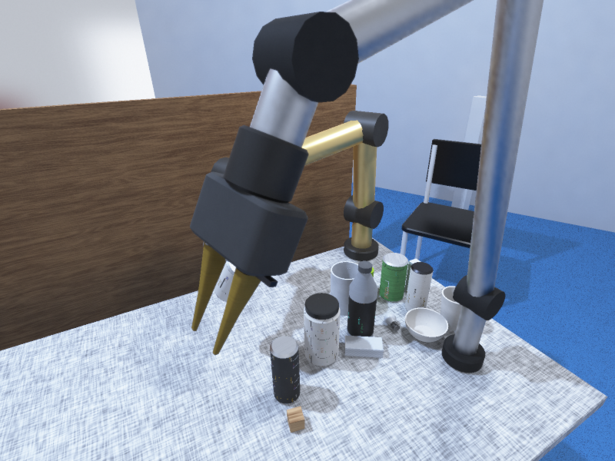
<question>I'm wondering how far the block at pixel (295, 419) is from the spot at (271, 40). Use cm.</question>
<answer>59.6 centimeters</answer>
<question>I'm wondering how far the spot at (529, 399) is from the can at pixel (393, 276). Use cm.</question>
<answer>37.0 centimeters</answer>
<question>I'm wondering how far the spot at (593, 354) is from the spot at (362, 19). Use cm.</question>
<answer>205.3 centimeters</answer>
<question>I'm wondering how far the spot at (518, 406) is from the spot at (395, 280). Use cm.</question>
<answer>36.0 centimeters</answer>
<question>How far away does the can at pixel (393, 276) sit from the point where this was shot? Use cm.</question>
<answer>89.1 centimeters</answer>
<question>How far is the spot at (593, 354) from me, looking through this camera? Use cm.</question>
<answer>164.7 centimeters</answer>
